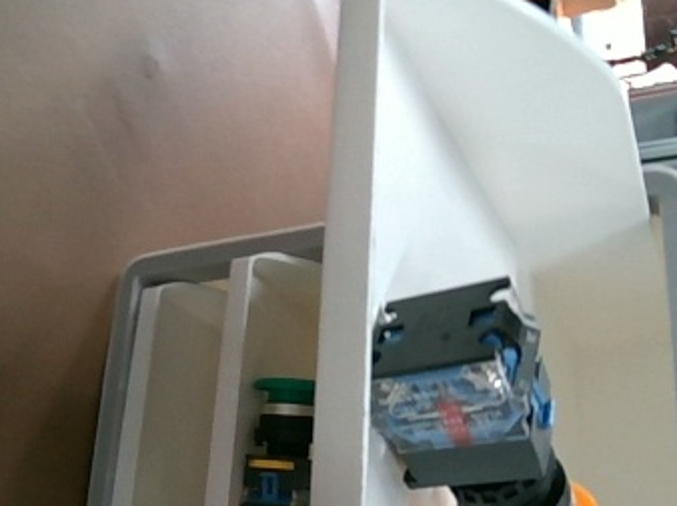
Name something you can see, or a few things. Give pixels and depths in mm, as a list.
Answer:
- button (475, 431): 177 mm

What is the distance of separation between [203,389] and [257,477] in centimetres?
5.9

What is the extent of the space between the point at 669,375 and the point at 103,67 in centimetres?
33.1

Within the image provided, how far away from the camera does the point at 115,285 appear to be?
42.3cm

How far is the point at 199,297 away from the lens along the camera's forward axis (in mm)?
404

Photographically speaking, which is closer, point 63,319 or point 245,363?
point 245,363

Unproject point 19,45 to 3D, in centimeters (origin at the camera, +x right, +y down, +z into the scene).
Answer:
(-15.4, -9.9, 38.4)

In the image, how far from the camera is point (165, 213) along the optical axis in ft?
1.566

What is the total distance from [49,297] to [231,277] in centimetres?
9.0

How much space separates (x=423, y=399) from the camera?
0.172m

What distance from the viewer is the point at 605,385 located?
0.315m

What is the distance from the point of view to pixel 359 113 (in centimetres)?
18.0

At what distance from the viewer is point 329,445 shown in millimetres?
151

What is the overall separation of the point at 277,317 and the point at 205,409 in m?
0.058

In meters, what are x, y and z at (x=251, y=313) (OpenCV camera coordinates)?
(-0.041, 0.029, 0.368)

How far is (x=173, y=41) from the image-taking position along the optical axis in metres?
0.511

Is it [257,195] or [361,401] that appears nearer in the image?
[361,401]

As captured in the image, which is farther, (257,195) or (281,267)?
(257,195)
